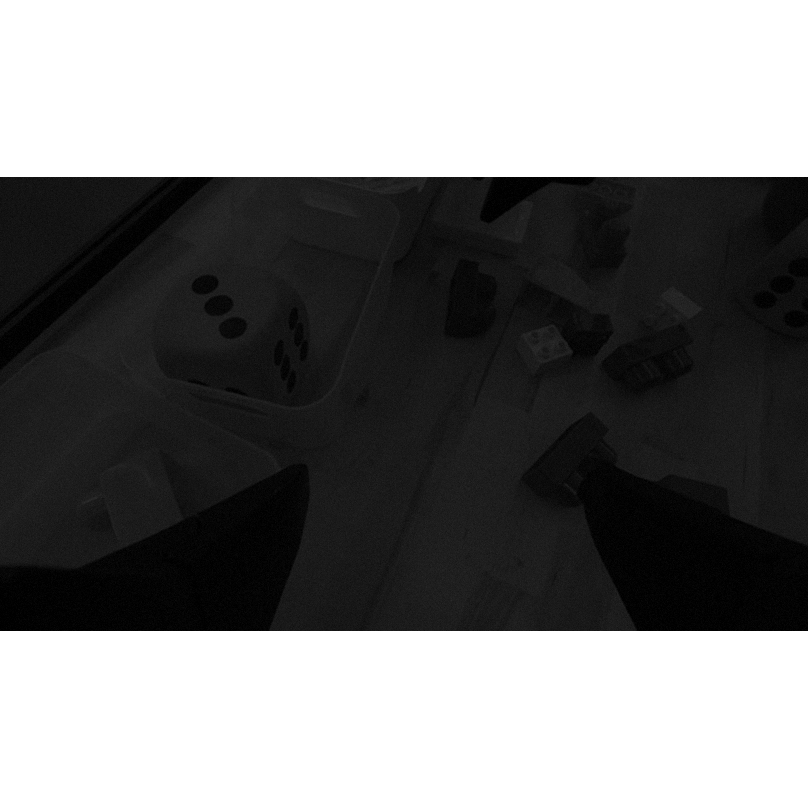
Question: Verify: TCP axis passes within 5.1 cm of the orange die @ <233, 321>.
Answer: no

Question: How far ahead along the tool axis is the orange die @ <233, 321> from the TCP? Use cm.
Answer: 16.0 cm

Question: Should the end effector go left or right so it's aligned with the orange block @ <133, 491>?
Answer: left

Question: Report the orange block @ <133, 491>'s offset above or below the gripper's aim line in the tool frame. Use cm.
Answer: 8.1 cm down

